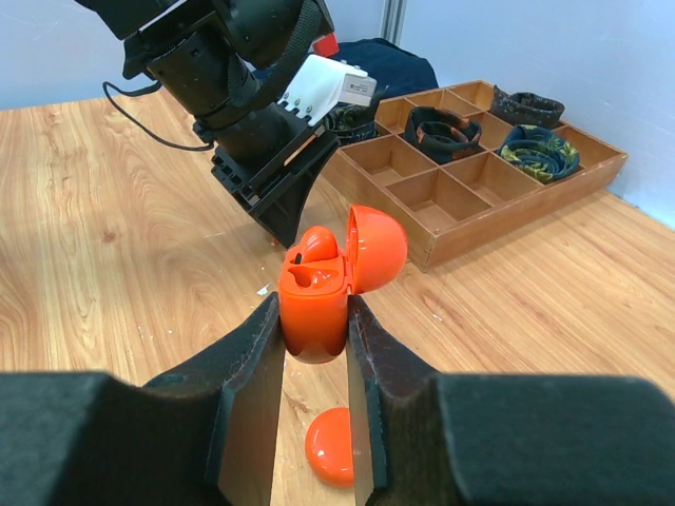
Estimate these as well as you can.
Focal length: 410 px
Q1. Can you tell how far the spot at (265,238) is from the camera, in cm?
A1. Approximately 42.9 cm.

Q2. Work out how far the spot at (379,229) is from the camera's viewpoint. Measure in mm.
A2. Approximately 118 mm.

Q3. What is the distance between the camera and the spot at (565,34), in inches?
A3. Approximately 22.2 in.

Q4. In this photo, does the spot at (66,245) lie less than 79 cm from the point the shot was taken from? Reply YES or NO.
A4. YES.

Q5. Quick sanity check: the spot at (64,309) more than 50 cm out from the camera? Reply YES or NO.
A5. NO.

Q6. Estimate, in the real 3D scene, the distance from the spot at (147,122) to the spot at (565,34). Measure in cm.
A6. Approximately 60.4 cm.

